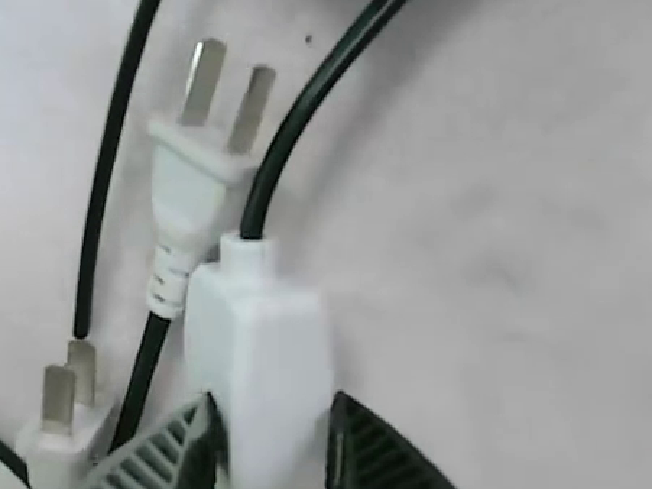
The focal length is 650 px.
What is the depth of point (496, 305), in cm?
12.6
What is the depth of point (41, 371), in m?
0.143
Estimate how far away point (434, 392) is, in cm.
13.4
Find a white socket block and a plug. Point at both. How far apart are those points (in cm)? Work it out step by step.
White socket block: pixel (258, 329), depth ≈ 11.0 cm
Plug: pixel (206, 167), depth ≈ 11.4 cm
Offset in the image plane ≈ 3.0 cm
Depth offset = 11.4 - 11.0 = 0.4 cm
Straight-line distance = √(offset in the image plane² + depth offset²) = √(3.0² + 0.4²) = 3.0 cm
